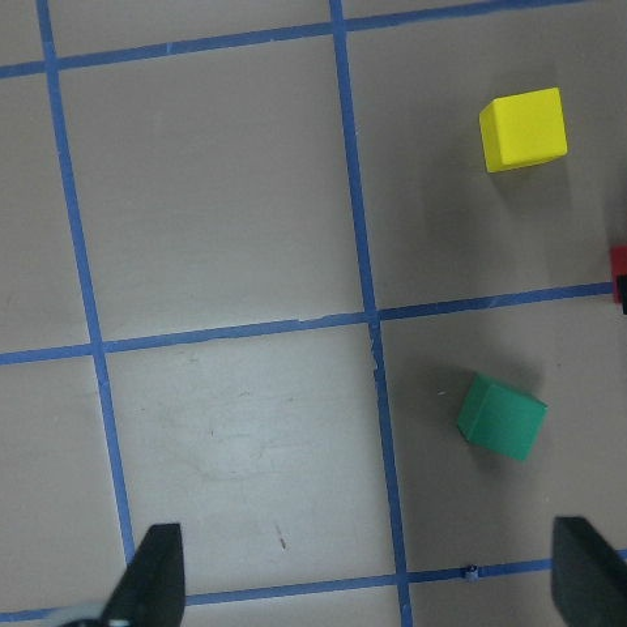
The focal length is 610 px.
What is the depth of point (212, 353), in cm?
52.6
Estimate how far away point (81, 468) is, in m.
0.541
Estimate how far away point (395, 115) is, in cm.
50.1
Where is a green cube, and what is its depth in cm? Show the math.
Location: (499, 418)
Edge pixels: (463, 403), (537, 433)
Apparent size = sqrt((537 - 463)^2 + (433 - 403)^2) = 80 px
Real size ≈ 6.2 cm
Depth = focal length * real size / apparent size = 610 * 6.2 / 80 = 47.3 cm
